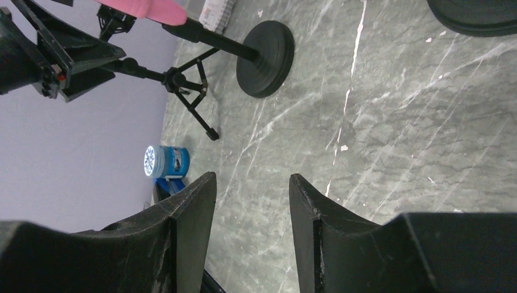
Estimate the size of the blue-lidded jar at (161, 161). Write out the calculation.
Actual span ≈ 8.5 cm
Edges: (144, 160), (189, 164)
Apparent span = sqrt((189 - 144)^2 + (164 - 160)^2) = 45 px
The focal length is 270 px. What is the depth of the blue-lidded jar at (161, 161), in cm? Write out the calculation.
Distance from the camera = focal length * actual span / apparent span = 270 * 8.5 / 45 = 51.0 cm
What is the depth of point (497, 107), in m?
0.189
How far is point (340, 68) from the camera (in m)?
0.291
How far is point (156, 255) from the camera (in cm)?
6.8
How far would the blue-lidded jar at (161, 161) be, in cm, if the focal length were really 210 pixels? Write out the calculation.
Distance from the camera = focal length * actual span / apparent span = 210 * 8.5 / 45 = 39.7 cm
